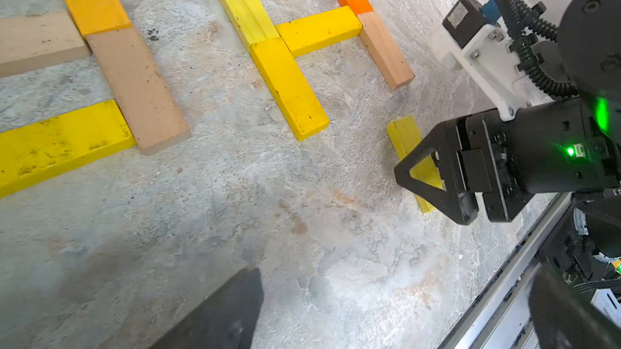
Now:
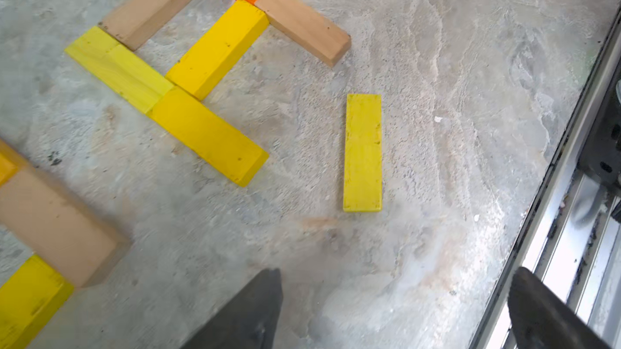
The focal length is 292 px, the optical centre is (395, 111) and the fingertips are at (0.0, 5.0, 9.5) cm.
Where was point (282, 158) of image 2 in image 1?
[334, 135]
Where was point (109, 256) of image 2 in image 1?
[174, 136]
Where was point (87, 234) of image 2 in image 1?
[167, 109]
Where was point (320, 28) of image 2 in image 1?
[396, 58]
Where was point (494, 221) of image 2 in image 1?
[472, 266]
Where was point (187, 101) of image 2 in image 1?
[285, 53]
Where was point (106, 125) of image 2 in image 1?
[207, 34]
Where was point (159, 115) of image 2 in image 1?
[260, 51]
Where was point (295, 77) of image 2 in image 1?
[363, 82]
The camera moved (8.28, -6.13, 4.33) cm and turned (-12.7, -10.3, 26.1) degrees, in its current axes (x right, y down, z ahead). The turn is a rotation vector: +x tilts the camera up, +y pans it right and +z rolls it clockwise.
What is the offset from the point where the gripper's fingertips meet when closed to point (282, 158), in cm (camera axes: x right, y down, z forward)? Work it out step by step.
Same point in image 1: (334, 135)
Lens distortion: small
Without the rotation = (334, 135) rotated by (12.7, 10.3, -26.1) degrees = (388, 84)
Disparity in x = 388 - 282 = 106 px
Pixels from centre = 388 - 395 = -7 px
Depth = (focal length * move right - pixels from centre * move ahead) / disparity = (292 * 8.28 - (-7) * 4.33) / 106 = (2417.76 - (-30.31)) / 106 = 2448.07 / 106 = 23.1 cm
Right of the camera ~ -8.9 cm
Down from the camera ~ 3.4 cm
Offset = (right, down, depth) - fingertips = (-8.9, 3.4, 23.1) - (0.0, 5.0, 9.5) = (-8.9, -1.6, 13.6) cm
Would closing now pinch that exact spot? no
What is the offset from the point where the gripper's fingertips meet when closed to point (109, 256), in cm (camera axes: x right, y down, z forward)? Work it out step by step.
Same point in image 1: (174, 136)
Lens distortion: small
Without the rotation = (174, 136) rotated by (12.7, 10.3, -26.1) degrees = (265, 146)
Disparity in x = 265 - 109 = 156 px
Pixels from centre = 265 - 395 = -130 px
Depth = (focal length * move right - pixels from centre * move ahead) / disparity = (292 * 8.28 - (-130) * 4.33) / 156 = (2417.76 - (-562.9)) / 156 = 2980.66 / 156 = 19.1 cm
Right of the camera ~ -18.8 cm
Down from the camera ~ 8.8 cm
Offset = (right, down, depth) - fingertips = (-18.8, 8.8, 19.1) - (0.0, 5.0, 9.5) = (-18.8, 3.8, 9.6) cm
Would closing now pinch that exact spot? no
